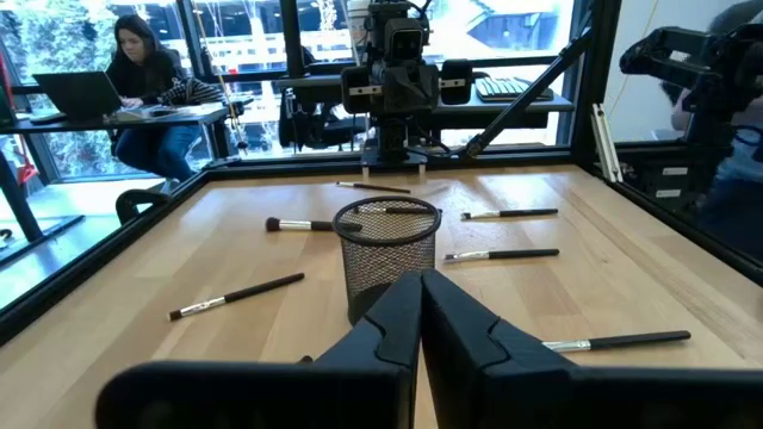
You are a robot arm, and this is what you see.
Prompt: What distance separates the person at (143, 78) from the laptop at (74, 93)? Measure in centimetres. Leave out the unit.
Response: 64.0

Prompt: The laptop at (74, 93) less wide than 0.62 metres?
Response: Yes.

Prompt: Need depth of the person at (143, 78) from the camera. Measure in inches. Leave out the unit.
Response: 103.2

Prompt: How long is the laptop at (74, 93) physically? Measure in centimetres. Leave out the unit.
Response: 37.0

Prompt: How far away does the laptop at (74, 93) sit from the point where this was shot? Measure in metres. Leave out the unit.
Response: 2.052

